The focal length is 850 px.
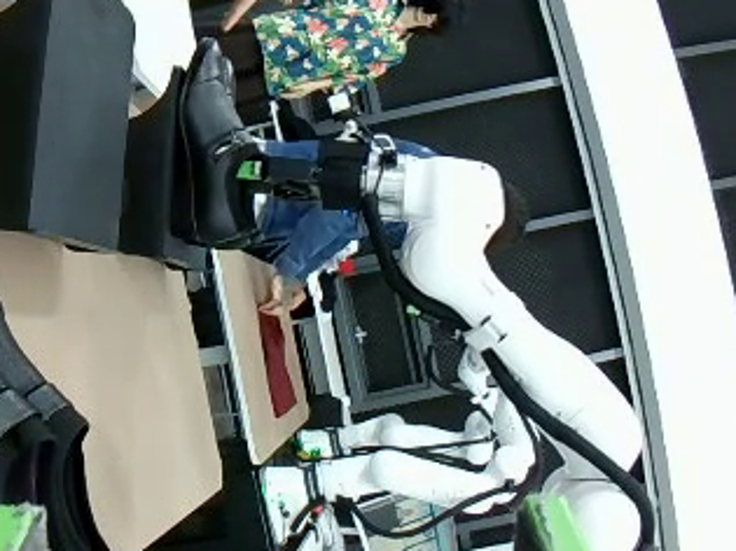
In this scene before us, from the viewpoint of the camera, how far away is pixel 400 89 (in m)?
5.148

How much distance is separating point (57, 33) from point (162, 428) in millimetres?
553

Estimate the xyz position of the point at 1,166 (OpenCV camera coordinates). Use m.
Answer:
(-0.281, -0.085, 0.607)

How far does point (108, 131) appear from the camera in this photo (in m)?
0.758

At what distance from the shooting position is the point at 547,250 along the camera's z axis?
504.1 cm

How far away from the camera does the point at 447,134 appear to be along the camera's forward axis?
200.95 inches

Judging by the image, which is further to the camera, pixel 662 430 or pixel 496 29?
pixel 496 29

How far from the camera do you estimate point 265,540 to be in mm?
2113

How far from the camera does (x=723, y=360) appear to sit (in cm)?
475.1

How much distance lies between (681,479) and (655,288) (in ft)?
3.729

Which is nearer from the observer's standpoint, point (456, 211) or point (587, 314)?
point (456, 211)

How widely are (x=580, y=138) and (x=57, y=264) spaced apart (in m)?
4.633

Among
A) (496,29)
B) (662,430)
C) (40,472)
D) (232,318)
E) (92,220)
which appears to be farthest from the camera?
(496,29)

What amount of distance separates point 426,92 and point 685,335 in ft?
7.023

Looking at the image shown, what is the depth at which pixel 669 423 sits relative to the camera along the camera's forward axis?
472.5cm

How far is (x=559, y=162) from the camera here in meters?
5.062

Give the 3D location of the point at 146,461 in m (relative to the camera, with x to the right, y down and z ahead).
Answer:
(-0.252, 0.213, 0.932)

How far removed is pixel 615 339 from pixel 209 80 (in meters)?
4.330

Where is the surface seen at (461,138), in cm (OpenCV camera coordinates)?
(57.4, -82.8, 509.6)

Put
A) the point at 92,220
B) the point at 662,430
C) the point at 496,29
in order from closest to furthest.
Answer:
1. the point at 92,220
2. the point at 662,430
3. the point at 496,29

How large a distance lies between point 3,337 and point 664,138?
16.098 feet

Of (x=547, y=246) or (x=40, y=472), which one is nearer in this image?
(x=40, y=472)

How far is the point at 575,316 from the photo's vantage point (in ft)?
16.409
